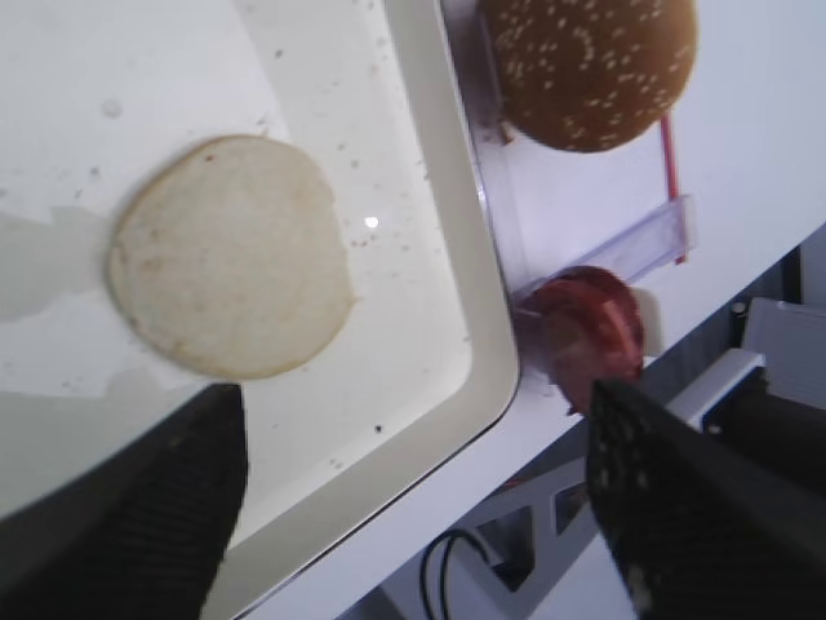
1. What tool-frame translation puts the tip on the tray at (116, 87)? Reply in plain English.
Relative to the gripper's fingertips, the tray at (116, 87) is positioned 9 centimeters left, 5 centimeters up and 11 centimeters forward.
